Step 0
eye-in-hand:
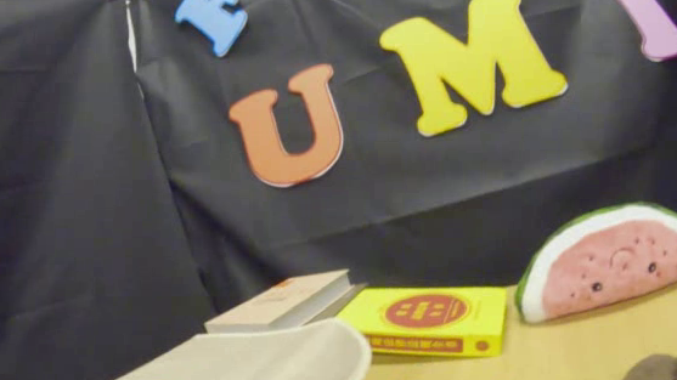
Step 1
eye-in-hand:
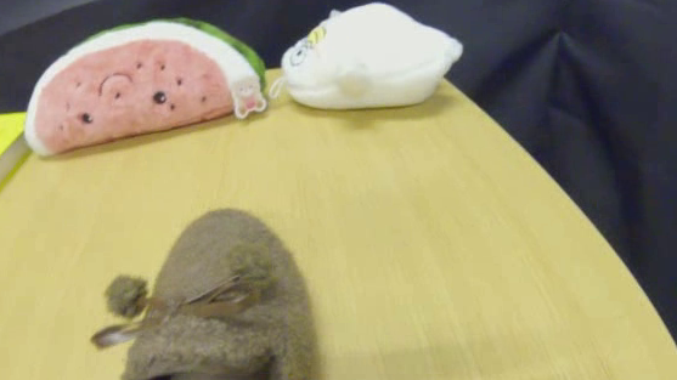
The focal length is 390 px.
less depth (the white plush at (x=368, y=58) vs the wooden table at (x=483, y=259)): the wooden table
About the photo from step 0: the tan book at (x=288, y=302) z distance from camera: 25.2 inches
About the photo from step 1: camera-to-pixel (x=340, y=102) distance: 16.4 inches
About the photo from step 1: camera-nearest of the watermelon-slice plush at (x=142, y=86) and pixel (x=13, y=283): pixel (x=13, y=283)
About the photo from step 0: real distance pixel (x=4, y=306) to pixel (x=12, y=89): 28.8 inches
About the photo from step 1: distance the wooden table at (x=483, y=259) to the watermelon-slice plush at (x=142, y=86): 15.2 inches
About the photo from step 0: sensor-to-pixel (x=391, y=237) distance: 36.6 inches
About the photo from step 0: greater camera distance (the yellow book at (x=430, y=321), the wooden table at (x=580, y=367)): the yellow book
